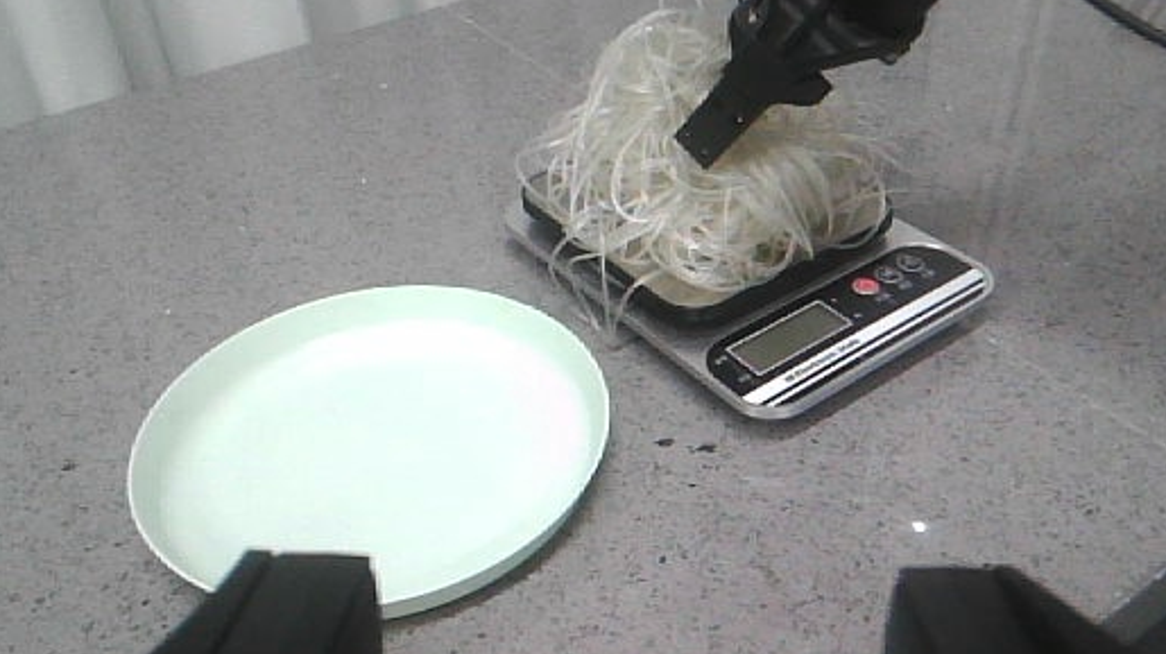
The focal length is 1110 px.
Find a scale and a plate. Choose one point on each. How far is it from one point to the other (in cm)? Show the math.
Scale: pixel (773, 347), depth: about 46.1 cm
Plate: pixel (417, 426), depth: about 45.5 cm
Offset in the image plane: about 15.0 cm
Depth offset = 46.1 - 45.5 = 0.6 cm
Distance = sqrt(offset in the image plane^2 + depth offset^2) = sqrt(15.0^2 + 0.6^2) = 15.0 cm
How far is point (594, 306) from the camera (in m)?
0.520
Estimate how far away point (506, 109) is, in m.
0.689
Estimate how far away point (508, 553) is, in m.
0.385
